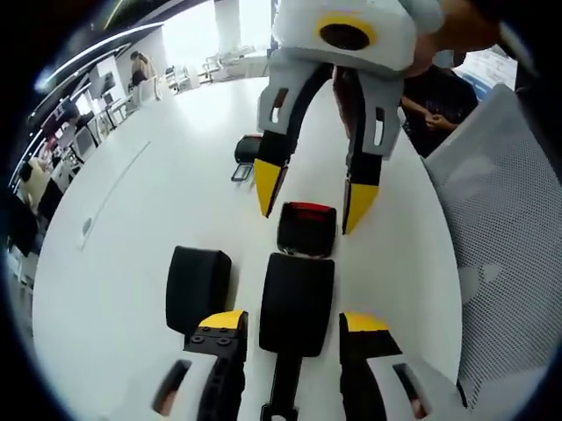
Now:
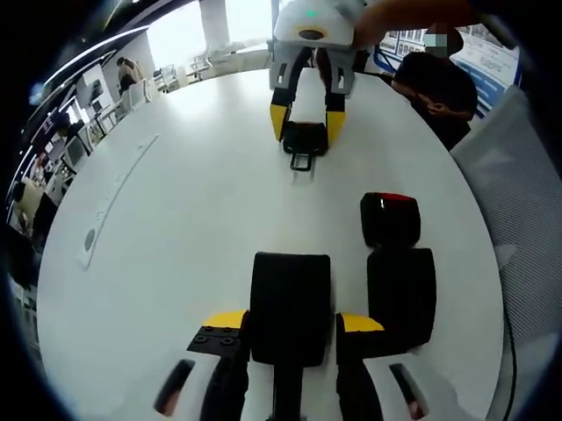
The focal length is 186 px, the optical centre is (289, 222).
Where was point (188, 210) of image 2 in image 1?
[163, 203]
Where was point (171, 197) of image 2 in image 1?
[155, 192]
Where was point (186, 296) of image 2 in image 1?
[148, 266]
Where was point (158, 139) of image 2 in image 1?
[158, 139]
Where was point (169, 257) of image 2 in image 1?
[143, 237]
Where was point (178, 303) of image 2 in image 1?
[142, 271]
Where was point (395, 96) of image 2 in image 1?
hidden
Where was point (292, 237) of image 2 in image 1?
[227, 231]
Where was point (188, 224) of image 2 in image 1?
[161, 213]
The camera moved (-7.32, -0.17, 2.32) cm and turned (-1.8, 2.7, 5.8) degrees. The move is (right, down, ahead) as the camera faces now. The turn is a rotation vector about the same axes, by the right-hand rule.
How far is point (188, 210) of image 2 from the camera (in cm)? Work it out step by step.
In image 1: (163, 203)
Lens distortion: too large to triangulate
Depth: about 17.4 cm
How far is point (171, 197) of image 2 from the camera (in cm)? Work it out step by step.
In image 1: (155, 192)
Lens distortion: too large to triangulate
Depth: about 18.6 cm
